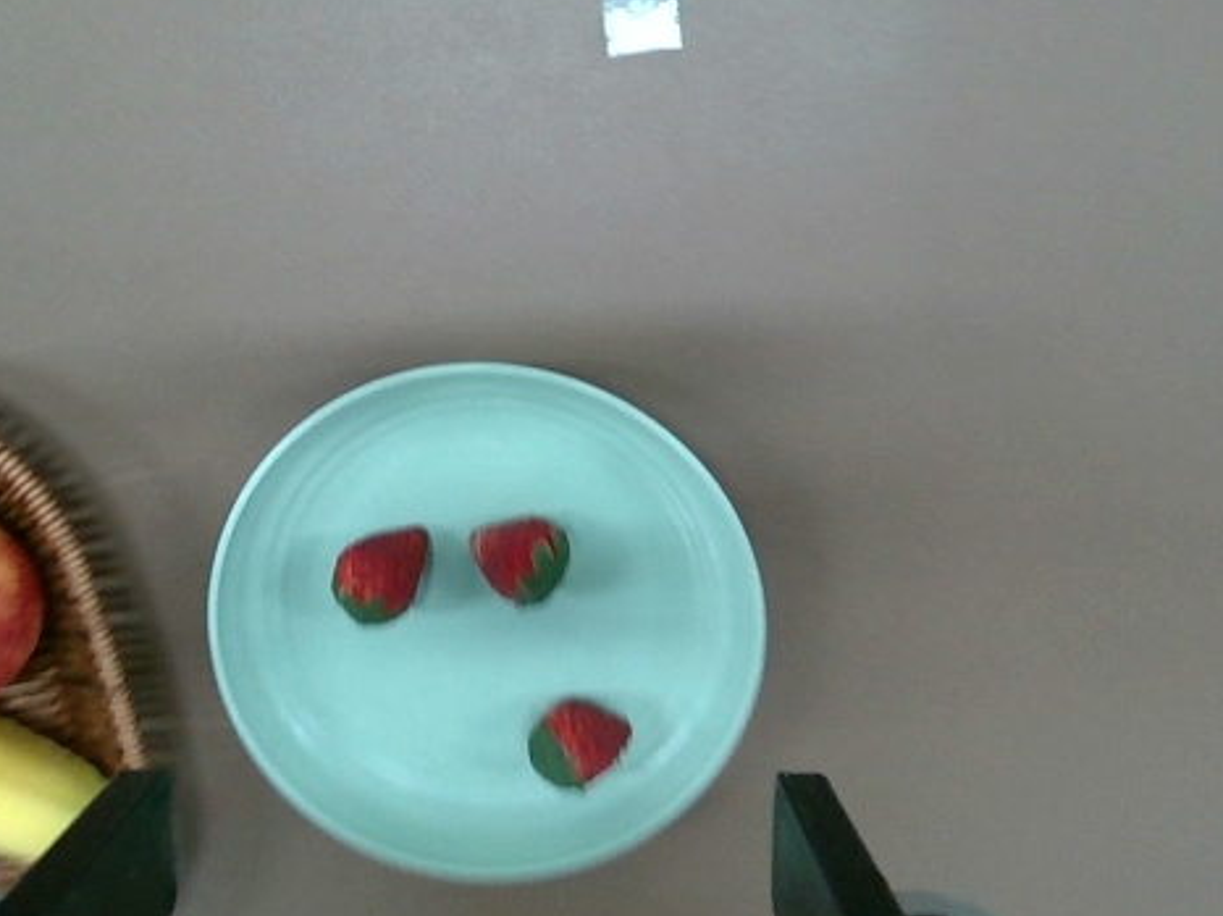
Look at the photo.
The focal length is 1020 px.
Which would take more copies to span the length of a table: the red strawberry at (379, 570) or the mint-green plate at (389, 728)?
the red strawberry
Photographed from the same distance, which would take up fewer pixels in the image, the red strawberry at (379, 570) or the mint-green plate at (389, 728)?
the red strawberry
